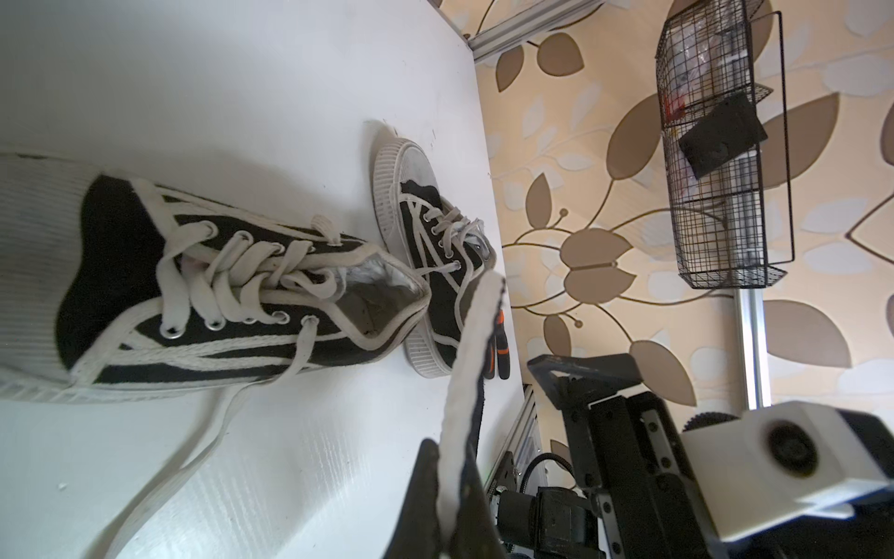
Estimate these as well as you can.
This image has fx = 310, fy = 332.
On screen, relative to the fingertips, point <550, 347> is higher.
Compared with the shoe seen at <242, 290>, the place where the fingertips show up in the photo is lower.
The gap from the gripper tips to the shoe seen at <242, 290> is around 12 centimetres.
